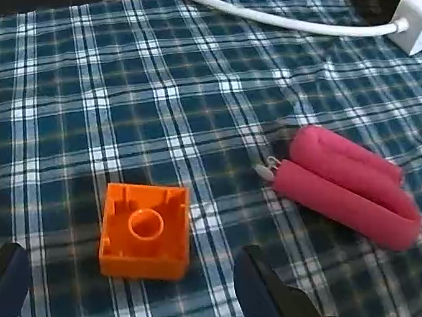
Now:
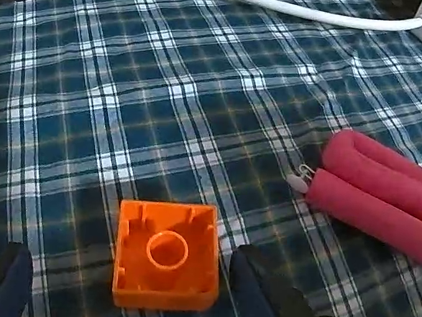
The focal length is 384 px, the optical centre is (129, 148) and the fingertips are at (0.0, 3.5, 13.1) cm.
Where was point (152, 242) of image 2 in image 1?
[133, 217]
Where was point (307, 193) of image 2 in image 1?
[274, 181]
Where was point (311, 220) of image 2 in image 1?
[279, 205]
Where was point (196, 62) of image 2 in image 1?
[180, 68]
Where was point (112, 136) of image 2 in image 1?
[103, 132]
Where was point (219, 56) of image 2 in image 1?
[200, 62]
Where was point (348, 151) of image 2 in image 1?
[314, 145]
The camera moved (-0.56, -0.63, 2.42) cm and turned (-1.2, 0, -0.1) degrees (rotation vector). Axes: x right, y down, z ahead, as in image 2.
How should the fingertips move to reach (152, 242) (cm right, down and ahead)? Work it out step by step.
Match in image 1: (133, 217)
Lens distortion: small
Without the rotation = (133, 217) rotated by (1.2, 0, 0.1) degrees = (133, 209)
Shift in y = 209 - 242 = -33 px
Pixels from centre = 209 - 148 = 61 px
Depth = (focal length * move down - pixels from centre * move ahead) / shift = (384 * (-0.63) - 61 * 2.42) / (-33) = (-241.92 - 147.62) / (-33) = -389.54 / (-33) = 11.8 cm
Right of the camera = (x - centre x) * depth / focal length = (152 - 129) * 11.8 / 384 = 0.7 cm
Down from the camera = (y - centre y) * depth / focal length = (242 - 148) * 11.8 / 384 = 2.9 cm
Offset = (right, down, depth) - fingertips = (0.7, 2.9, 11.8) - (0.0, 3.5, 13.1) = (0.7, -0.6, -1.3) cm
Would closing now pinch that exact spot? yes
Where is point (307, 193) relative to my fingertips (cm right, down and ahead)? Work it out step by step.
Match in image 1: (274, 181)
Lens distortion: too large to triangulate
Depth by eye ~ 14.1 cm
Right of the camera ~ 7.1 cm
Down from the camera ~ 1.8 cm
Offset = (right, down, depth) - fingertips = (7.1, 1.8, 14.1) - (0.0, 3.5, 13.1) = (7.1, -1.7, 1.0) cm
Would closing now pinch that exact spot? no
